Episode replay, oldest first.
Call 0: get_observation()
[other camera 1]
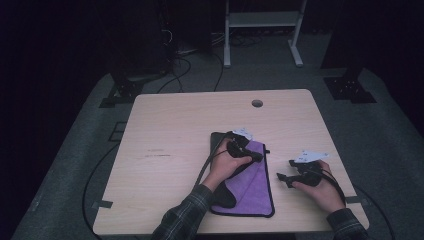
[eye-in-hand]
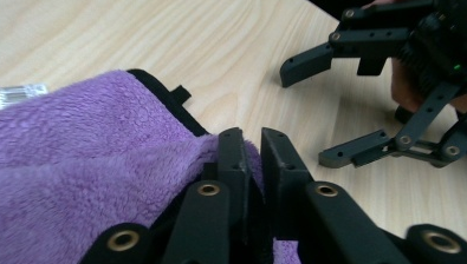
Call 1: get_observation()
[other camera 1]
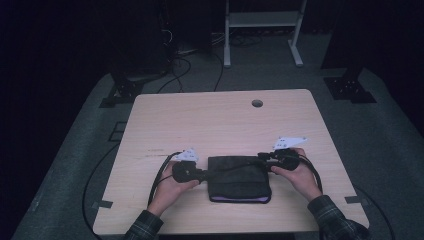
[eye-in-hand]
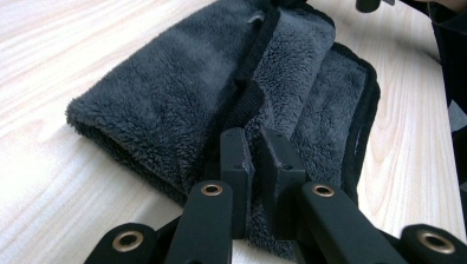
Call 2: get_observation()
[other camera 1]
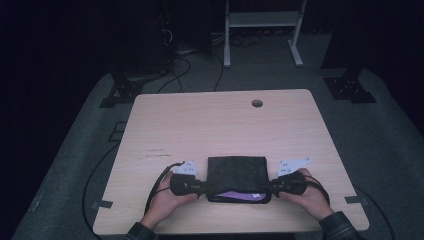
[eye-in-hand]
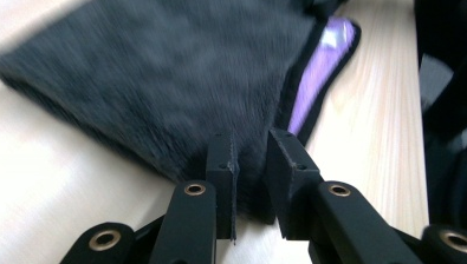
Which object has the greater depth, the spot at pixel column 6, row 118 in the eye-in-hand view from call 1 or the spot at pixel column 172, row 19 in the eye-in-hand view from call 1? spot at pixel column 172, row 19 in the eye-in-hand view from call 1
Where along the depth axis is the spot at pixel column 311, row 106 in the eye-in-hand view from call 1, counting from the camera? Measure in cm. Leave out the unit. 18.5
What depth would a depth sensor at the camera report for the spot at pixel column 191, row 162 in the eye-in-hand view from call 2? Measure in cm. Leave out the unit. 10.2
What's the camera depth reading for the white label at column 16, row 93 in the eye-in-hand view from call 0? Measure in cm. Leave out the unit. 12.3
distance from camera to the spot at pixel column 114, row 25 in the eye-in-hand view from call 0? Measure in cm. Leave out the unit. 17.5
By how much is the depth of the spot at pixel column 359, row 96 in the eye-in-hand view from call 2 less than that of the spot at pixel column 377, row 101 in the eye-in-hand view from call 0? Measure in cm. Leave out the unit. 5.1
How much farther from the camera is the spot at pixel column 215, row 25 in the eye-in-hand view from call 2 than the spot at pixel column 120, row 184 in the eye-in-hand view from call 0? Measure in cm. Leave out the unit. 10.8
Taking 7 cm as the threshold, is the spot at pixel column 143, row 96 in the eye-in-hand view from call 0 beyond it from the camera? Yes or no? yes
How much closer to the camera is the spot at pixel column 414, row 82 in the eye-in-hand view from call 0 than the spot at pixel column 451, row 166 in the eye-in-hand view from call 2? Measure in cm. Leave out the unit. 10.8
